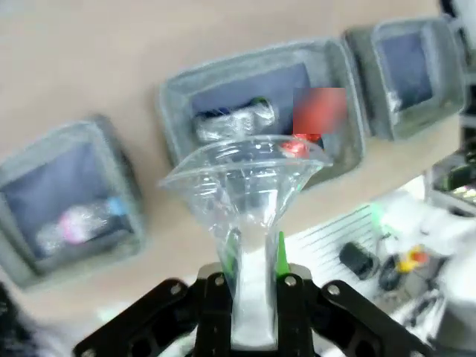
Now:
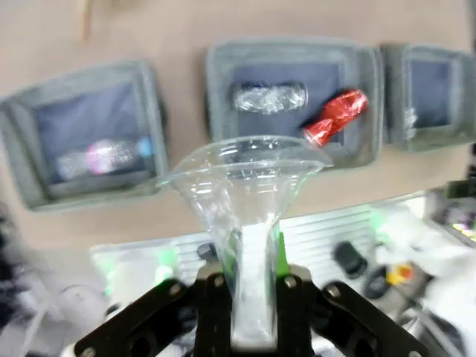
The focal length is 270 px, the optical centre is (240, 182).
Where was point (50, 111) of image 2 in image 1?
[17, 188]
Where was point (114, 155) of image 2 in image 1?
[88, 220]
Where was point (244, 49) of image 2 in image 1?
[197, 75]
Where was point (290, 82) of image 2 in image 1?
[255, 101]
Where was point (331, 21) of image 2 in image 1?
[285, 20]
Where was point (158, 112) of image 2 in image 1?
[120, 169]
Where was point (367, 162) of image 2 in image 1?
[357, 165]
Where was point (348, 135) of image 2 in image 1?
[328, 140]
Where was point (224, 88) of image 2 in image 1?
[185, 123]
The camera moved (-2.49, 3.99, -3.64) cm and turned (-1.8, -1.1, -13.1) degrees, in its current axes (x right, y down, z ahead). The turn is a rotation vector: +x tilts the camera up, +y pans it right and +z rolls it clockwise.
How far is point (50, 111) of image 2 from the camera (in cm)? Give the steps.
Same point in image 1: (17, 188)
Lens distortion: too large to triangulate
Estimated depth ≈ 39.0 cm
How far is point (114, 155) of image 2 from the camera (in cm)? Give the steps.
Same point in image 1: (88, 220)
Lens distortion: too large to triangulate
Estimated depth ≈ 40.2 cm
